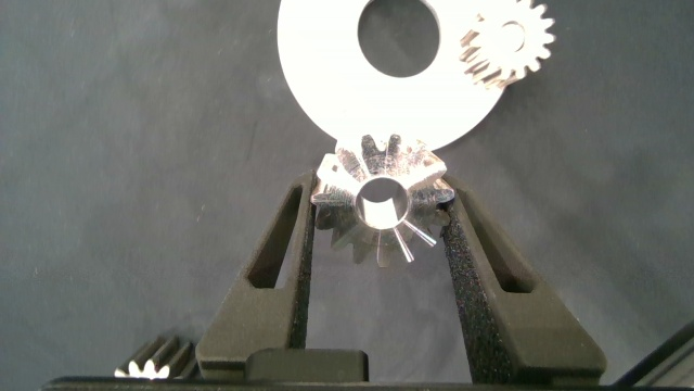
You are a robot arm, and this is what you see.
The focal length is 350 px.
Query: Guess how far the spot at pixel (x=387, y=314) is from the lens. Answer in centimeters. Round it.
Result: 23
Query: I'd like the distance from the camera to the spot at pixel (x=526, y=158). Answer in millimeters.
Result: 223
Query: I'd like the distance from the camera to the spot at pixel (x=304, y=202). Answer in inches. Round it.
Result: 4
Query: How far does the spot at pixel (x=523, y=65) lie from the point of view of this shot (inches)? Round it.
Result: 7
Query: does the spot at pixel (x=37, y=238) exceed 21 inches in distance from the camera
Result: no
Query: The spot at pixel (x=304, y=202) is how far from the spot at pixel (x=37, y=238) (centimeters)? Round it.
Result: 22
